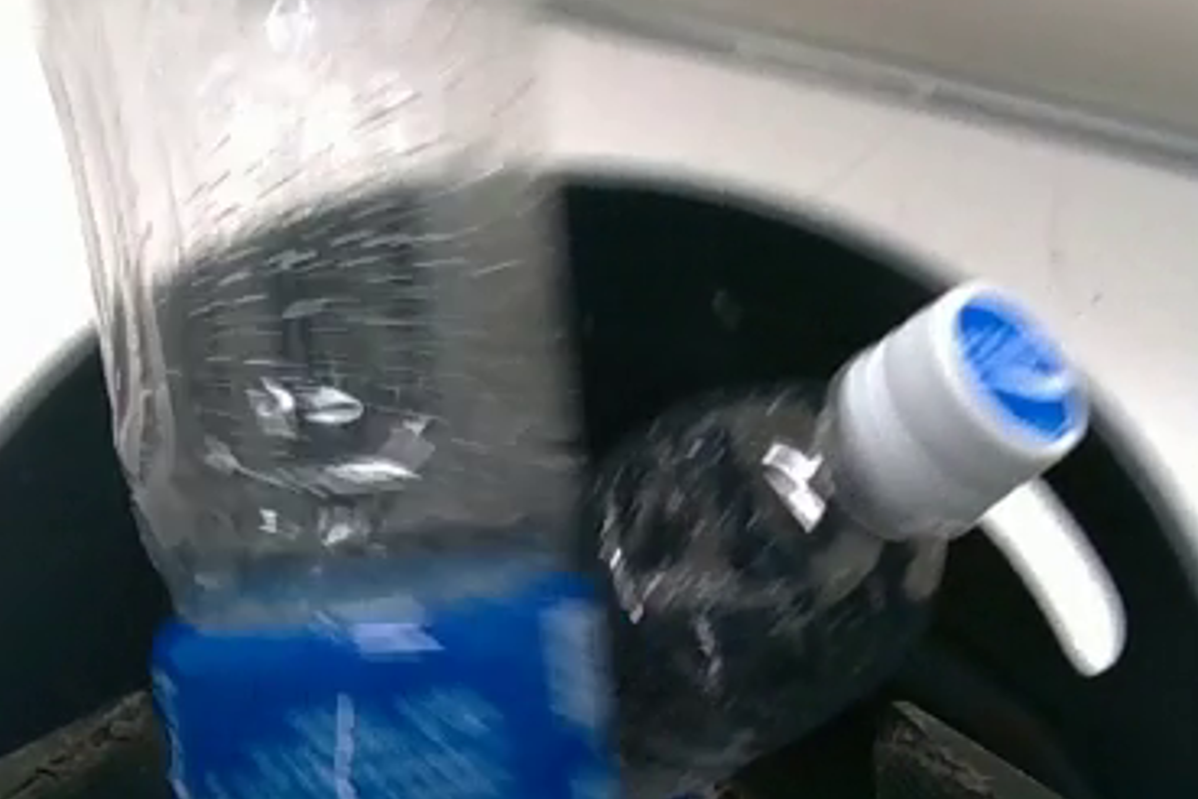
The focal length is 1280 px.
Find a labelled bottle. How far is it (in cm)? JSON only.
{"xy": [774, 524], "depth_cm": 20.4}
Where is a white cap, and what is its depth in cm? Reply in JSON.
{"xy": [962, 407], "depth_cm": 17.8}
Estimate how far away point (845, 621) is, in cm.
20.9
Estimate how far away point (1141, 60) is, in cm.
55.9
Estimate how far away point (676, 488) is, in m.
0.213
